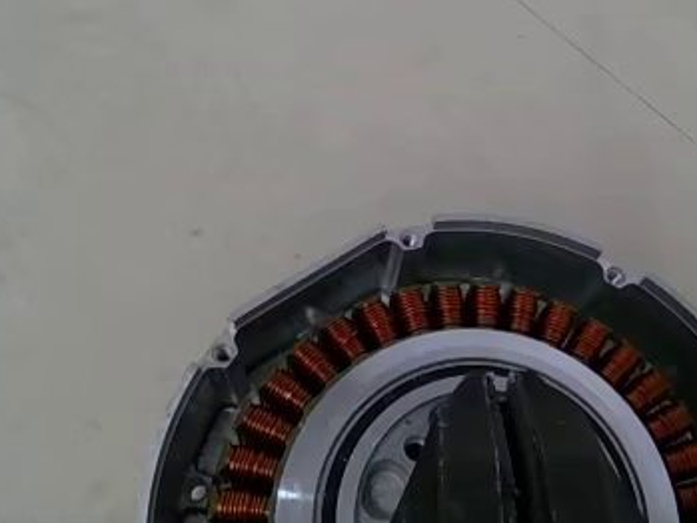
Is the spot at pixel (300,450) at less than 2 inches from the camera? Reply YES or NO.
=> NO
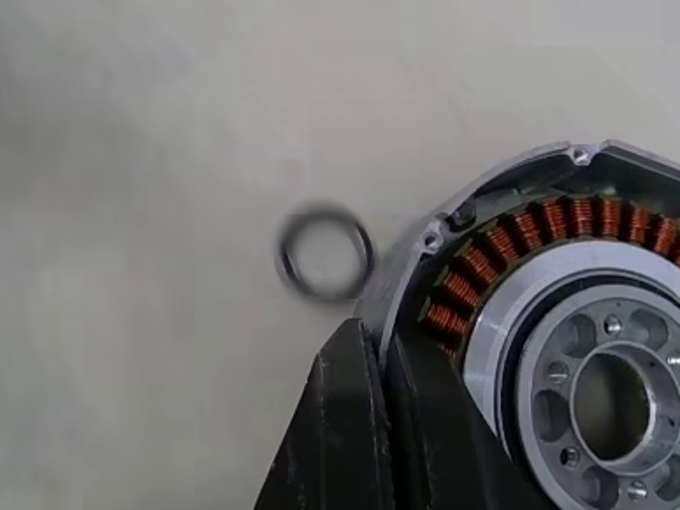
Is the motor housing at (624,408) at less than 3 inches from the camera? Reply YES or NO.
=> NO
